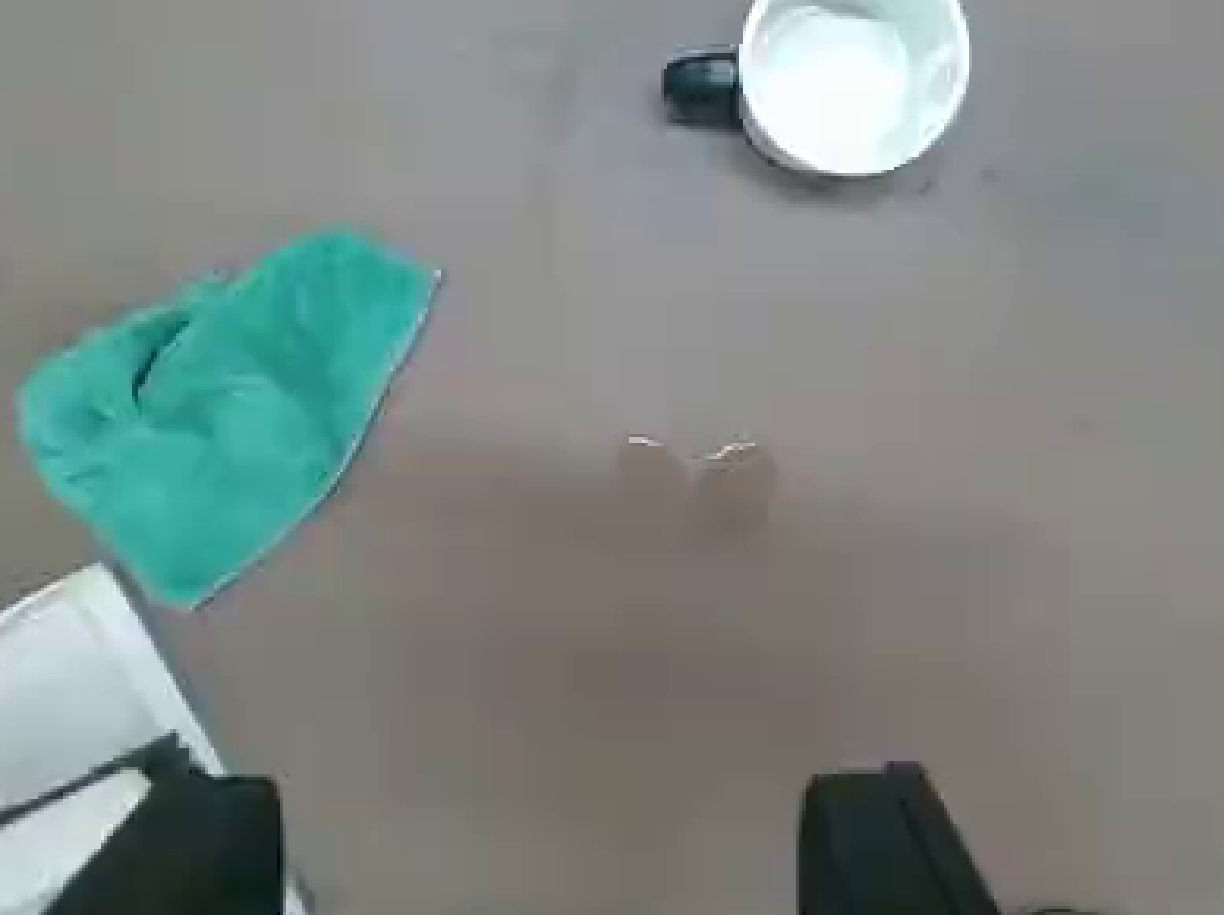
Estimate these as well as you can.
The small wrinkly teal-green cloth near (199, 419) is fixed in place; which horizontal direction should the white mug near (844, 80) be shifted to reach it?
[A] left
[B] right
A
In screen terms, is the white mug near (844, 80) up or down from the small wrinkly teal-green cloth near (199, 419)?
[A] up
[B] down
A
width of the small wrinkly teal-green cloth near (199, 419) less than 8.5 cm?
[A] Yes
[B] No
B
